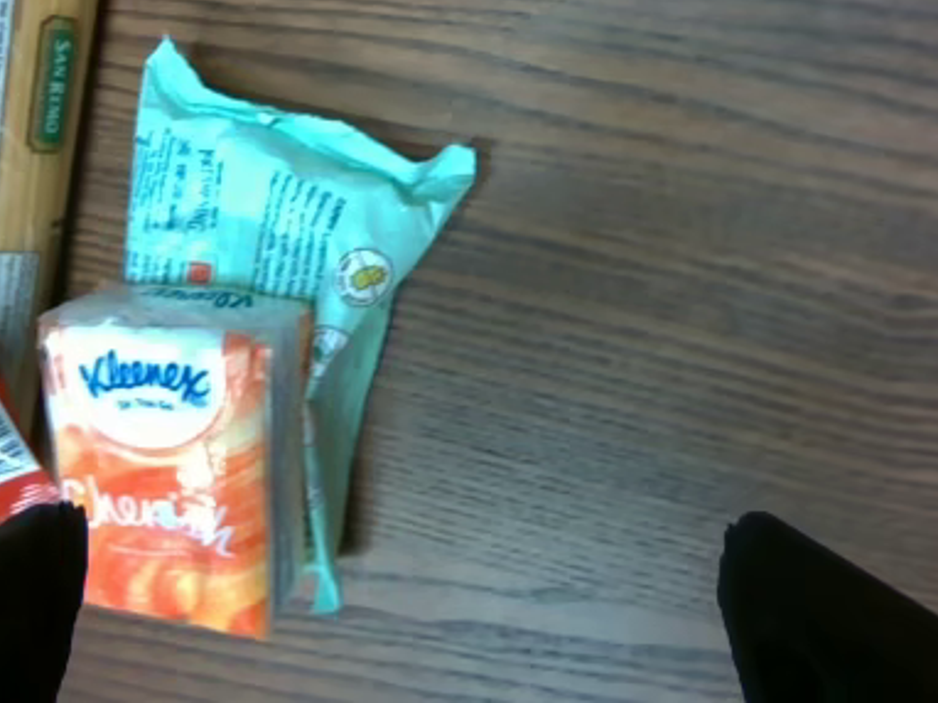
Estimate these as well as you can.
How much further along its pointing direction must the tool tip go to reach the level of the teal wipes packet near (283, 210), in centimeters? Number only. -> 8.9
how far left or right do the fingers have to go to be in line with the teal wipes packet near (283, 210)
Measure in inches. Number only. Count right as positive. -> -1.1
